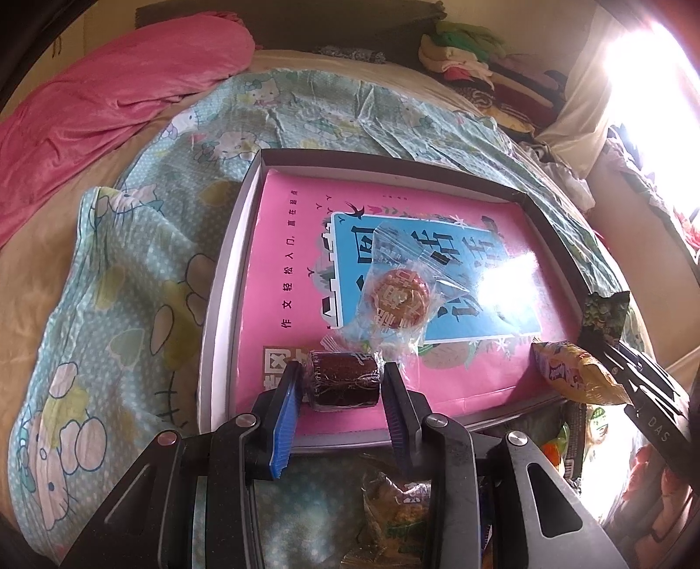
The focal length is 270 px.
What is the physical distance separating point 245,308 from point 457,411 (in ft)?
0.449

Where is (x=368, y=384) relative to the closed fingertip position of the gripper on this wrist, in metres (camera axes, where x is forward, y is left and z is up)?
(-0.024, -0.010, 0.000)

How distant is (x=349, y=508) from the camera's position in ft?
0.322

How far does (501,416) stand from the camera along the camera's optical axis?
129mm

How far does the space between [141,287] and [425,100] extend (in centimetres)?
81.0

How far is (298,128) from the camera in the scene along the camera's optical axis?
0.301 meters

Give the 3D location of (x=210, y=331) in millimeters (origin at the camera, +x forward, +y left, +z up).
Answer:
(114, 62, -15)

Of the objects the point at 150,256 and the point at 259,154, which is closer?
the point at 150,256

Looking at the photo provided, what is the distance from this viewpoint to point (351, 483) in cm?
10.4

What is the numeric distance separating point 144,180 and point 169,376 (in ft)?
0.745

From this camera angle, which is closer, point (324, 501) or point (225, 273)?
point (324, 501)

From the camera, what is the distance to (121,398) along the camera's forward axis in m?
0.100

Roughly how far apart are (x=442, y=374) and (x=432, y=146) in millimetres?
364

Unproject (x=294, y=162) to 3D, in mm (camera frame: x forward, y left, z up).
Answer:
(217, 45, 123)

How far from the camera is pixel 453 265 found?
199 millimetres

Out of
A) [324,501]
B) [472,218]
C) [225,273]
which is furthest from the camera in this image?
[472,218]

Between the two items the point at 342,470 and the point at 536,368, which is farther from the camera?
the point at 536,368

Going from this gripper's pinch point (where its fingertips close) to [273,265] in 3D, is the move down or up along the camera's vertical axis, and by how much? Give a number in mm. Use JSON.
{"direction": "up", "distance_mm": 57}

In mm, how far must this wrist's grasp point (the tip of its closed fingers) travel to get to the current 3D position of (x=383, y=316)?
34

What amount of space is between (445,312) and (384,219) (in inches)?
3.66

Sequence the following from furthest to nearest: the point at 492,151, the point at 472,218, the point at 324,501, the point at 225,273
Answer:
1. the point at 492,151
2. the point at 472,218
3. the point at 225,273
4. the point at 324,501

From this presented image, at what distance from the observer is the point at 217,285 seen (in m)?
0.128

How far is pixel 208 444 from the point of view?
6.8 centimetres

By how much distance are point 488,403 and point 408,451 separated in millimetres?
103

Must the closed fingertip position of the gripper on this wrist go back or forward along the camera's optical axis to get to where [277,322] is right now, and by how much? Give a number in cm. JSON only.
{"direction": "forward", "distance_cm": 1.9}

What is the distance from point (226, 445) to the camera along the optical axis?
0.064 meters

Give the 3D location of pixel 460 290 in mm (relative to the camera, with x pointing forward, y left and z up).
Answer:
(185, -85, 7)
